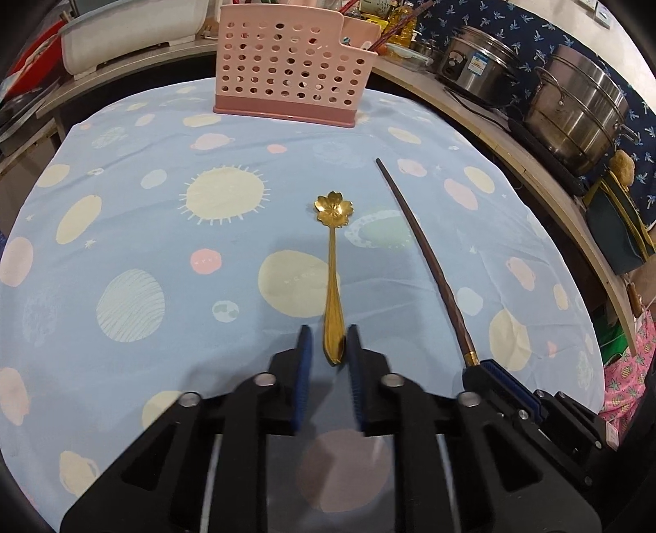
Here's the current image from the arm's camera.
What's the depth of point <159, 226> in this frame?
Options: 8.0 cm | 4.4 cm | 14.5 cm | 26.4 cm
14.5 cm
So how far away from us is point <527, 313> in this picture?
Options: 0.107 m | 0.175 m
0.175 m
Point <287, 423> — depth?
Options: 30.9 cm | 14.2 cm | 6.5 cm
6.5 cm
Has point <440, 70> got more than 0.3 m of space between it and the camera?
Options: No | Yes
Yes
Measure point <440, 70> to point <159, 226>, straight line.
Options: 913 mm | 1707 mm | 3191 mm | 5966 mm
913 mm
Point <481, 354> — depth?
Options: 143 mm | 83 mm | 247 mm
143 mm
